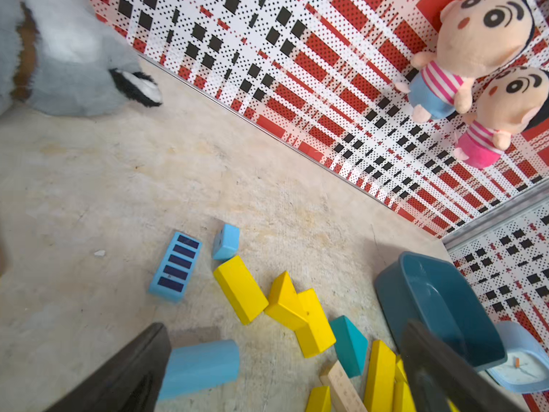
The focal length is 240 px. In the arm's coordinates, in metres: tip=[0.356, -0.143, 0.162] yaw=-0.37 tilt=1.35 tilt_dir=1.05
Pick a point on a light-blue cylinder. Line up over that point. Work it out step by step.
Light-blue cylinder: at (198, 367)
Spot straight below the gripper: (176, 398)
Error right in the image ≈ 0.009 m
Error up in the image ≈ 0.018 m
Image right, in the arm's axes = (cos(yaw), sin(yaw)) = (cos(-0.37), sin(-0.37)) = (0.932, -0.362)
Image up, in the arm's axes = (-sin(yaw), cos(yaw)) = (0.362, 0.932)
Move = error right · image right + error up · image up = 0.009 · (0.932, -0.362) + 0.018 · (0.362, 0.932) = (0.015, 0.014) m
Target = tip + move = (0.356, -0.143) + (0.015, 0.014) = (0.371, -0.129) m
Distance to move = √(0.015² + 0.014²) = 0.021 m
Lined up before moving (within 0.02 m)? 0.021 ≥ 0.02, so no
